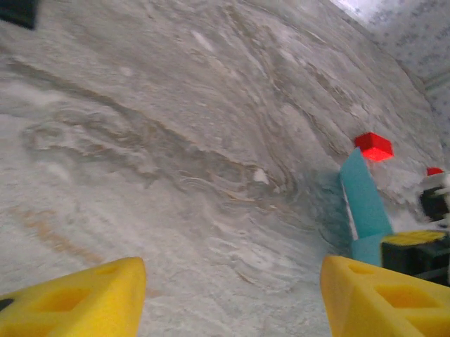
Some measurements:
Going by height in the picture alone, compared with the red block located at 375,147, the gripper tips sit lower.
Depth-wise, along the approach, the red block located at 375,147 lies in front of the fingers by 34 cm.
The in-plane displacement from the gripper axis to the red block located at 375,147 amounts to 23 cm to the right and 8 cm down.
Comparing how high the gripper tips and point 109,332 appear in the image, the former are higher.
